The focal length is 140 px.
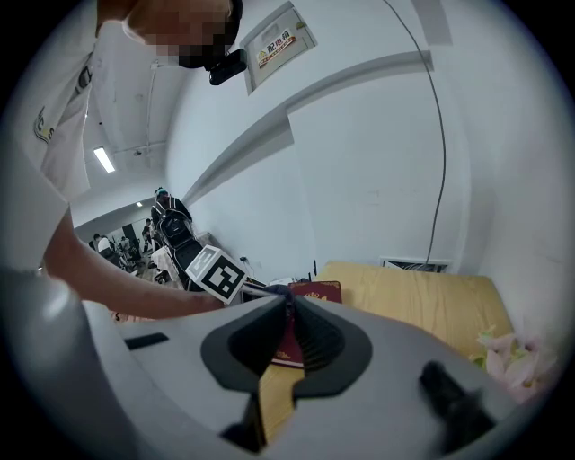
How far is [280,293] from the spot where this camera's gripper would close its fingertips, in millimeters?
214

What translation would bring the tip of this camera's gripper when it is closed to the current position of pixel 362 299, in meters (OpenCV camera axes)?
(0.209, 0.144, 0.220)

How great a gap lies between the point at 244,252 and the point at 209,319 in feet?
5.223

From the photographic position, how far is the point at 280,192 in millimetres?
886

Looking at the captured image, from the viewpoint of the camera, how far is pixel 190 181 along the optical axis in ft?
5.129

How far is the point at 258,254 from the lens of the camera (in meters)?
1.373

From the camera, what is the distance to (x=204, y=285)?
17.1cm

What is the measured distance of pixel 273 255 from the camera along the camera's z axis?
121.3 cm

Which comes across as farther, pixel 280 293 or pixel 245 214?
pixel 245 214

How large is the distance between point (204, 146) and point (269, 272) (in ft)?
4.675

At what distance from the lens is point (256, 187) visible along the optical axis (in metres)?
1.011

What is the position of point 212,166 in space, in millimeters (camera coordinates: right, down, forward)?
(-748, -604, 1146)

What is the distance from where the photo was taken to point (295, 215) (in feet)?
2.906

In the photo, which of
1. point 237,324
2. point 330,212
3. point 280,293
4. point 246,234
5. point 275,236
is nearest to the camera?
point 237,324

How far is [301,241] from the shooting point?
93.5 centimetres

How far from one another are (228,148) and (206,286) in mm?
1020

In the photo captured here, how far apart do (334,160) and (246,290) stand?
56.6cm

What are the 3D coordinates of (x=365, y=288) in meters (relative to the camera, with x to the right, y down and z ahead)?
(0.227, 0.180, 0.358)

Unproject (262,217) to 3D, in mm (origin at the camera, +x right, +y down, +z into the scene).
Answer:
(-222, -91, 1103)

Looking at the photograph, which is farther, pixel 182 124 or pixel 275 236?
pixel 182 124

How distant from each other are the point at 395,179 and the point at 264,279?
1521 mm

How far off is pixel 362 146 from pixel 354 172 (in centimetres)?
10.4

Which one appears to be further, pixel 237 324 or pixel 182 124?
pixel 182 124

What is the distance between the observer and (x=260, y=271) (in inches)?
58.80

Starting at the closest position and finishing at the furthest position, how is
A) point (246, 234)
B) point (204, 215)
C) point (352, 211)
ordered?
point (352, 211) → point (246, 234) → point (204, 215)

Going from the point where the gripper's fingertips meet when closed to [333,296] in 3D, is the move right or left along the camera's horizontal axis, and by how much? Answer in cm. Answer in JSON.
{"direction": "right", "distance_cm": 11.8}

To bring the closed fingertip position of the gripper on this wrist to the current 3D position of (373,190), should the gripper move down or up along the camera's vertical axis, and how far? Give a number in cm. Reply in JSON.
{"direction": "up", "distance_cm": 20.7}
